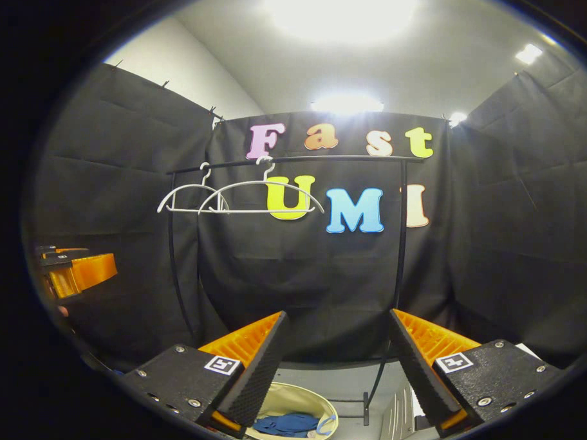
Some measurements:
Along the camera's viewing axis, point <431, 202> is 103.4 cm out.
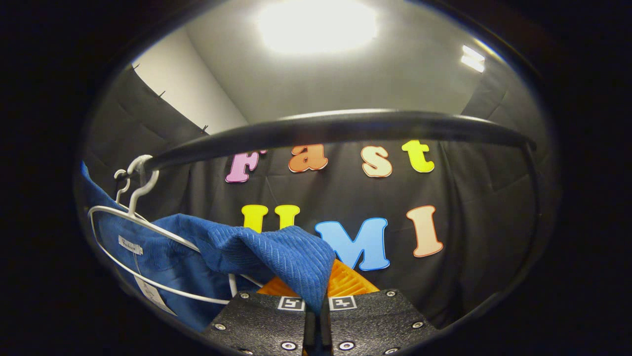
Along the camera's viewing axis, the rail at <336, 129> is 6.6 cm out.
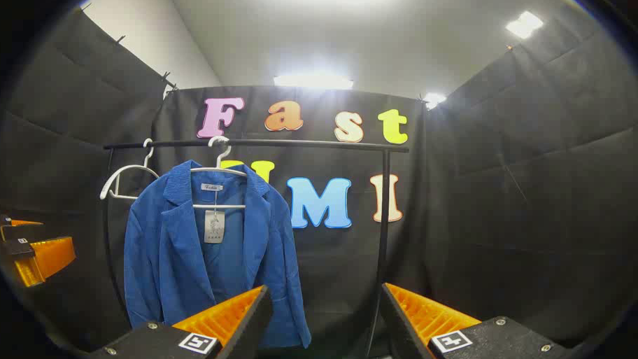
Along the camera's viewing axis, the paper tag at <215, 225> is 48.8 cm out.
